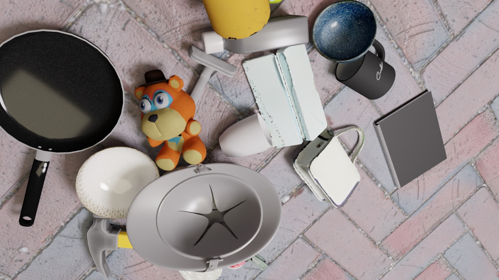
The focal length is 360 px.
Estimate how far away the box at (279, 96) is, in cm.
70.7
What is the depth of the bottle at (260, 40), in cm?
61.8
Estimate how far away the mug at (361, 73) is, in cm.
71.3
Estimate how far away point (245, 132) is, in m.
0.676
